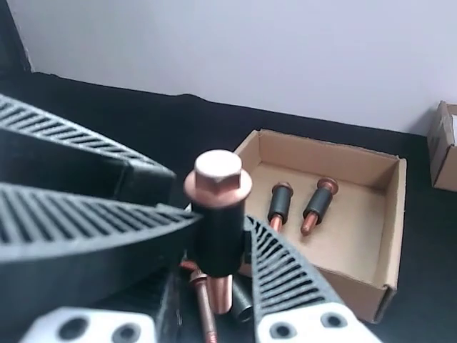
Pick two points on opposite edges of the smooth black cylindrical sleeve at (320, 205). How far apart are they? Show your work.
True span ~ 1.6 cm
Edge pixels: (310, 200), (327, 209)
Span in pixels = sqrt((327 - 310)**2 + (209 - 200)**2) = 19 px
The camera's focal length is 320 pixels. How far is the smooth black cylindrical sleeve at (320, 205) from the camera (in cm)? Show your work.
Depth = focal length * true span / span in pixels = 320 * 1.6 / 19 = 26.9 cm
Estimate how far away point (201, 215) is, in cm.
10.6
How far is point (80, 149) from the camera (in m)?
0.096
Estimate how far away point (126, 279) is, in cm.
8.1
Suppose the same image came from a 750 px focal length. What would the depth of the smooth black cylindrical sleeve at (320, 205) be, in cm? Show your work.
Depth = focal length * true span / span in pixels = 750 * 1.6 / 19 = 63.2 cm
